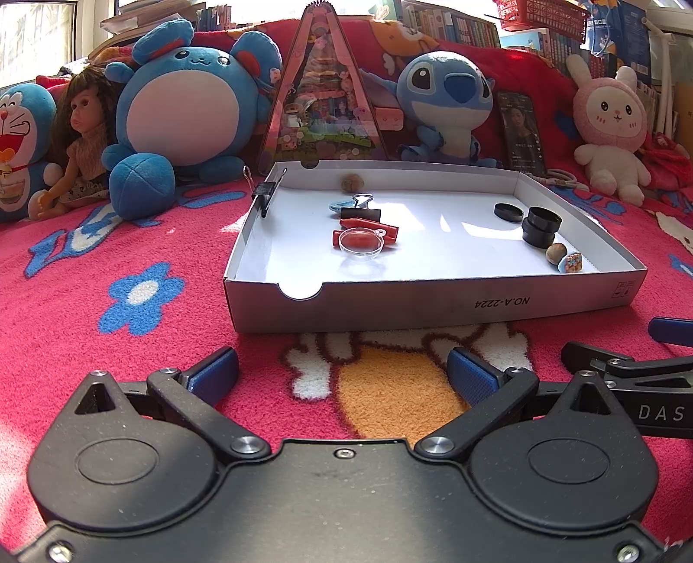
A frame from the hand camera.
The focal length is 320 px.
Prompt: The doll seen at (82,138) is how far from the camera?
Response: approximately 0.330 metres

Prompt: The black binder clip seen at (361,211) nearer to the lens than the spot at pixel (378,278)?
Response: no

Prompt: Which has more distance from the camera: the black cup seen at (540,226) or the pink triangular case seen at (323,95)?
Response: the pink triangular case

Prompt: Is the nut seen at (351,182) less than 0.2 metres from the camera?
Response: no

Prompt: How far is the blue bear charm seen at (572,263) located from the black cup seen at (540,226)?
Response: approximately 0.049 metres

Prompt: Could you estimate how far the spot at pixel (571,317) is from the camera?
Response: approximately 0.178 metres

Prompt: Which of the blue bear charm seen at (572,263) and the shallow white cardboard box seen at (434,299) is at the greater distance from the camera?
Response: the blue bear charm

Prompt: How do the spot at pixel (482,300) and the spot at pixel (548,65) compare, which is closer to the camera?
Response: the spot at pixel (482,300)

